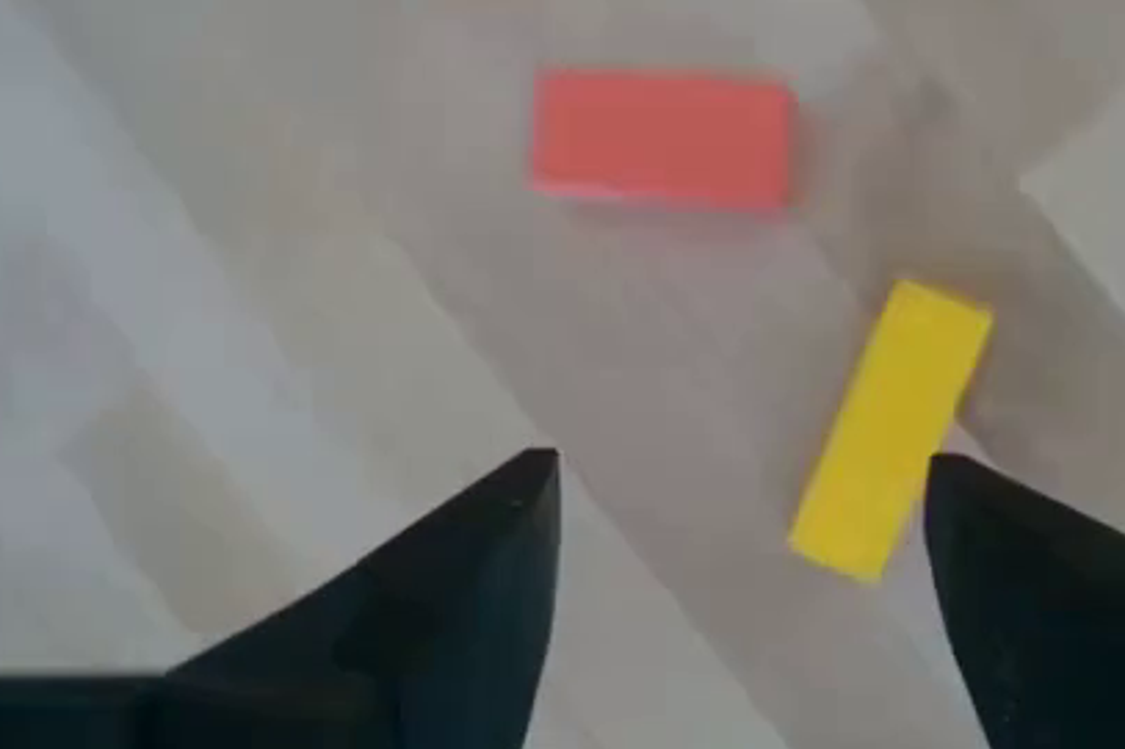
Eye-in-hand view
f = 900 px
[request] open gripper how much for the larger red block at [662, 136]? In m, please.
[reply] 0.030 metres.
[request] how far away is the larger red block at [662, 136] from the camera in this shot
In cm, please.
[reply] 21.2 centimetres.
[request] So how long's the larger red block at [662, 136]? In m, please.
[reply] 0.064 metres.
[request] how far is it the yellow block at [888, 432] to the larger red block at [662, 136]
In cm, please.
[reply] 9.2 centimetres.
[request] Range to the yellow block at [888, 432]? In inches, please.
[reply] 8.8 inches.
